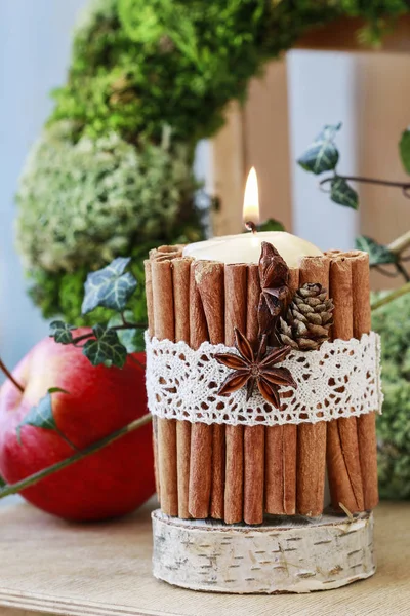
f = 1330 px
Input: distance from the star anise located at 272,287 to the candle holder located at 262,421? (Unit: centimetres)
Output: 4.2 centimetres.
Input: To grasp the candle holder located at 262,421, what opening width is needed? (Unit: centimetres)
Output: 7.0 centimetres.
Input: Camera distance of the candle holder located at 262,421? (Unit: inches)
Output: 16.0 inches.
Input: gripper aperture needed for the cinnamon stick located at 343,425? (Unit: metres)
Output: 0.008 metres.
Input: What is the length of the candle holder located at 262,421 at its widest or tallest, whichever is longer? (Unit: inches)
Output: 4.2 inches.
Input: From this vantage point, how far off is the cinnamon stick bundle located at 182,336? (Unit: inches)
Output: 16.3 inches.
